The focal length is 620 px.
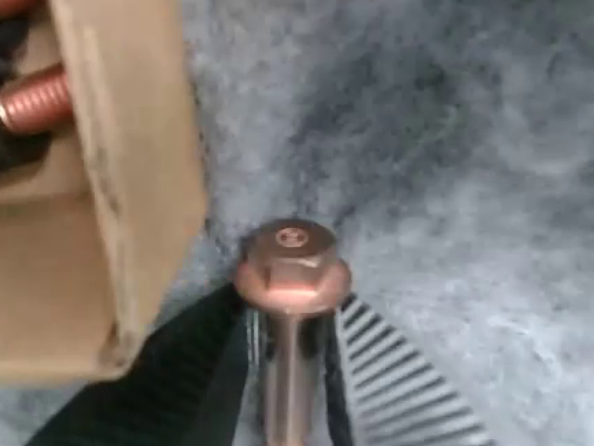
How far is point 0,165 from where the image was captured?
0.109 meters

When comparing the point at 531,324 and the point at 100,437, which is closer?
the point at 100,437

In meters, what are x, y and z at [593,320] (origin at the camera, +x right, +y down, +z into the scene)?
(0.059, 0.019, 0.124)

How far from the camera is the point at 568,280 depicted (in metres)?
0.121

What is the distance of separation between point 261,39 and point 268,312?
1.93 inches

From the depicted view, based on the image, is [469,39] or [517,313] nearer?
[469,39]

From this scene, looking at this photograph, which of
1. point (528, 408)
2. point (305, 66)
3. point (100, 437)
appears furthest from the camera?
point (528, 408)

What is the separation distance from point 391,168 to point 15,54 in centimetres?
7.1

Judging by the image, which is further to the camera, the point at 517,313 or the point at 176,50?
the point at 517,313

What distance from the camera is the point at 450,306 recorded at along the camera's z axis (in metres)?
0.126

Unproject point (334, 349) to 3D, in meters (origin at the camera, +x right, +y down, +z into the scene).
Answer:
(0.006, 0.022, 0.107)

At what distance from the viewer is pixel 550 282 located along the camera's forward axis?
12.2cm

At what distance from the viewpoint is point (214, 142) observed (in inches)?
4.60

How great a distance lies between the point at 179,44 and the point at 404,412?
0.070 meters

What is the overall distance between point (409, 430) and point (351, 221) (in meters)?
0.044

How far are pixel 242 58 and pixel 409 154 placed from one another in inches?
1.38

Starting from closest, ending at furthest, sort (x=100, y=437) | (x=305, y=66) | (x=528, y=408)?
(x=100, y=437) < (x=305, y=66) < (x=528, y=408)

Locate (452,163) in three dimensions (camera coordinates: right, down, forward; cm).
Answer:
(2.9, -1.1, 11.4)

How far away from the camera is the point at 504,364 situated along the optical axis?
0.131 m

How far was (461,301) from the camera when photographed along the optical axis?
0.412ft

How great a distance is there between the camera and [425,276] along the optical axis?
4.88 inches

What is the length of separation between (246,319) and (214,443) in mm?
24

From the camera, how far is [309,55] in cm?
10.8
